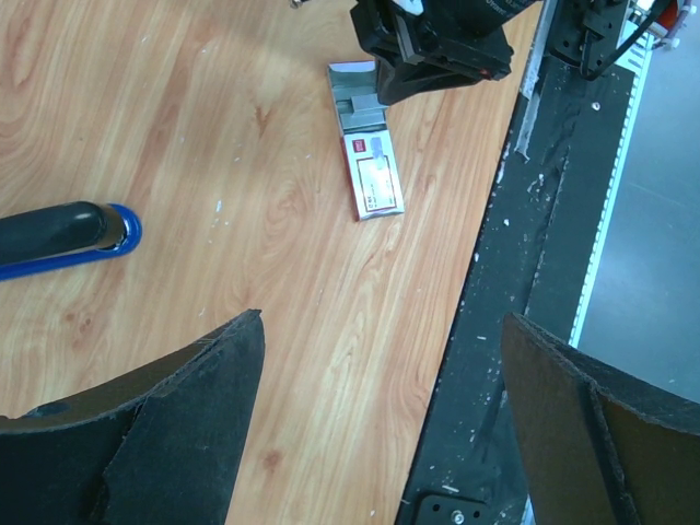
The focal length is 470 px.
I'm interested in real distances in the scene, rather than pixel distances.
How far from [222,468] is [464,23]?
22.0cm

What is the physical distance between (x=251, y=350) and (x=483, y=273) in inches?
12.35

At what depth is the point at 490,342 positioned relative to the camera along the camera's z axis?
41.3 cm

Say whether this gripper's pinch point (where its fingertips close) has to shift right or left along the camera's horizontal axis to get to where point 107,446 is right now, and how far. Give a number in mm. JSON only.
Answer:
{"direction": "left", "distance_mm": 44}

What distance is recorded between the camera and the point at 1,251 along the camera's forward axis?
0.921 feet

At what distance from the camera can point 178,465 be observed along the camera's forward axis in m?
0.090

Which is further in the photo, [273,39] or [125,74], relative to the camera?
[273,39]

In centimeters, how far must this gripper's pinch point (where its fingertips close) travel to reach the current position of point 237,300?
23.5

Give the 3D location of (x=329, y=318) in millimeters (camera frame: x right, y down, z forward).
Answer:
(-15, 45, 381)

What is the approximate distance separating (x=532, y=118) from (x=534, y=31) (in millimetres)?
84

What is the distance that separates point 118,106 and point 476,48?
0.826ft

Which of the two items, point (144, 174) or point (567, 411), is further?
point (144, 174)

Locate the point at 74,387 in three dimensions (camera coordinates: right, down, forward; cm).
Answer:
(-18.8, 8.6, 33.7)

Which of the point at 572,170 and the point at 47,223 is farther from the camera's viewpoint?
the point at 572,170

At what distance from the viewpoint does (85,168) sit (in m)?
0.341

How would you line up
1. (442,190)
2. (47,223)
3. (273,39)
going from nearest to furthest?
(47,223), (273,39), (442,190)

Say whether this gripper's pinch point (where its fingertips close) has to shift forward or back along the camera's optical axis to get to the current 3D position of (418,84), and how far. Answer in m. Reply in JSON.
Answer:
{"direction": "forward", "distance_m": 0.153}

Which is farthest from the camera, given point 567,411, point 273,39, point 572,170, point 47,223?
point 572,170

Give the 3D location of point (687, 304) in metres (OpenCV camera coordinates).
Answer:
(0.354, 0.044, 0.467)

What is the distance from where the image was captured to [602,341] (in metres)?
0.440

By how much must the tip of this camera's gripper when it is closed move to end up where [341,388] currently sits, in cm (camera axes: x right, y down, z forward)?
(-1.6, 8.3, 23.4)

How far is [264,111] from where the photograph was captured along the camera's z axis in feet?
1.215

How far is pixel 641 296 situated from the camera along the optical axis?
0.452 metres

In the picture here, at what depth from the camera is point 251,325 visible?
0.444 ft

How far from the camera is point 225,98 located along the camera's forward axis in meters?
0.363

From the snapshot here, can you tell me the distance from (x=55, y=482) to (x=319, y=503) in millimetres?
360

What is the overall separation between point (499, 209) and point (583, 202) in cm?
9.1
